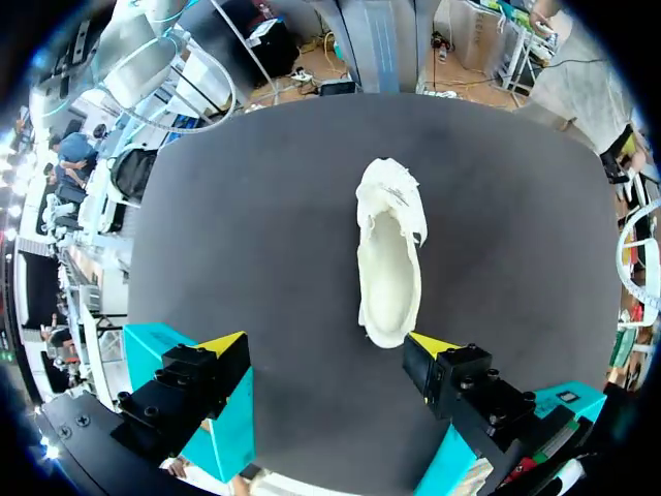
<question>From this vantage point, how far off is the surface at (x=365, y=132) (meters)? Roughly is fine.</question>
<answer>0.40 meters</answer>
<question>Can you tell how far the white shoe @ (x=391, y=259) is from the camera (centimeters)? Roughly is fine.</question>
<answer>27 centimeters</answer>
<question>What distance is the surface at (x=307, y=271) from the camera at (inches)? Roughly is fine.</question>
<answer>15 inches</answer>
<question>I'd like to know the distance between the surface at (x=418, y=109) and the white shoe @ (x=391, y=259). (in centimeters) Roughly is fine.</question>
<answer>36 centimeters</answer>
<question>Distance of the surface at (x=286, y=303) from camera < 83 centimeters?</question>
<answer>yes</answer>
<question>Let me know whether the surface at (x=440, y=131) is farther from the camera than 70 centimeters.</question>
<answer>no</answer>
